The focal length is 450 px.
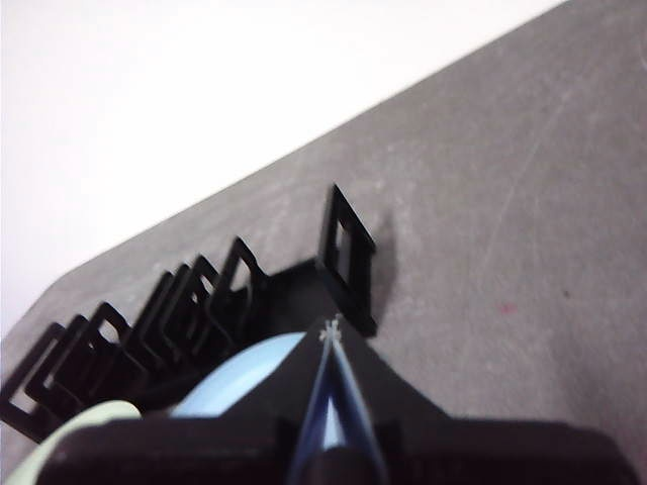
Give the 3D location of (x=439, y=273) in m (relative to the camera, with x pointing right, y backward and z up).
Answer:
(0.088, -0.370, -0.026)

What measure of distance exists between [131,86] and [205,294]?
0.515 meters

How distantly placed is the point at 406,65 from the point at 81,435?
0.768 meters

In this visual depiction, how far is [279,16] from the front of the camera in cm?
71.5

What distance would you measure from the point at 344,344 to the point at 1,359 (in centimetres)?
94.4

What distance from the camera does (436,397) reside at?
0.286m

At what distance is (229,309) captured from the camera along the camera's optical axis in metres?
0.404

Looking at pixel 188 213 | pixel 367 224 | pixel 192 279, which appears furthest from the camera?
pixel 188 213

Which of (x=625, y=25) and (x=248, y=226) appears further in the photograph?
(x=248, y=226)

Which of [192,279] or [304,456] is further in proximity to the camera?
[192,279]

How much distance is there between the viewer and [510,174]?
1.374 ft

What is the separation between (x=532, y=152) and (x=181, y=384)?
38.7 cm

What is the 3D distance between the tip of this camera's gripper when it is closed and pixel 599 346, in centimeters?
19.5

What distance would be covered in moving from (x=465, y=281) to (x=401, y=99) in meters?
0.457

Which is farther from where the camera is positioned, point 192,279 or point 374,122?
point 374,122

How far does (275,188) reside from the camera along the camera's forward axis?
2.386 ft

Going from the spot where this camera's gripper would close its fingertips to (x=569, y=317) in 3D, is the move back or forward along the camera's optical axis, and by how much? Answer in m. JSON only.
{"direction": "forward", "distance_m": 0.144}

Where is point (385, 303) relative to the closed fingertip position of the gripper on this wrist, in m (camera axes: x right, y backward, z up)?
(0.045, -0.243, -0.026)

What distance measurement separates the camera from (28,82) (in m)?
0.797

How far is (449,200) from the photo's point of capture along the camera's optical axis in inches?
17.36

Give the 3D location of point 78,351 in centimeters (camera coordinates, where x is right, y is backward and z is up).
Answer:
(-25.8, -46.7, -11.2)

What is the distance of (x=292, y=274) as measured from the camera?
0.466 m

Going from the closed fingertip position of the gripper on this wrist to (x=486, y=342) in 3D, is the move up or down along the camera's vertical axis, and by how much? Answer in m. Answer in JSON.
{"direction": "down", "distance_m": 0.040}

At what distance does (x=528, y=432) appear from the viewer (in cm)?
5.6

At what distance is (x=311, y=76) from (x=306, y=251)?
37.4cm

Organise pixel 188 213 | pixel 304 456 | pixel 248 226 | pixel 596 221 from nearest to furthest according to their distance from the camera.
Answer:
1. pixel 304 456
2. pixel 596 221
3. pixel 248 226
4. pixel 188 213

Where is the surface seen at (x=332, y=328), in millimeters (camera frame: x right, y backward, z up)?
(0, -122, -24)
